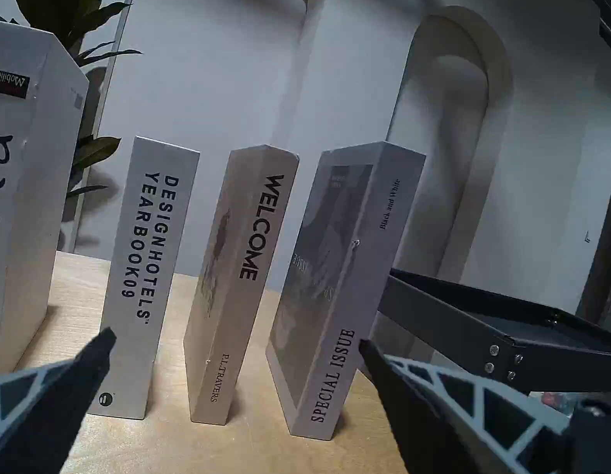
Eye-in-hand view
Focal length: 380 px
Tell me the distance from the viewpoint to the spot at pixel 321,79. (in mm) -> The depth is 1692 mm.
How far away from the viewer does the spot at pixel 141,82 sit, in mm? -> Close to 1549 mm.
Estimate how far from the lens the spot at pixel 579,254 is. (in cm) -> The spot at pixel 579,254 sits about 313.4 cm away.
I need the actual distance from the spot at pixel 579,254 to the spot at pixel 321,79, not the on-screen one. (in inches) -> roughly 109.6 in
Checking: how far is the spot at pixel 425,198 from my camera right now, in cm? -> Looks like 230.9 cm.
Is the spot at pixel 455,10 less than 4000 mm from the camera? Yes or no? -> yes
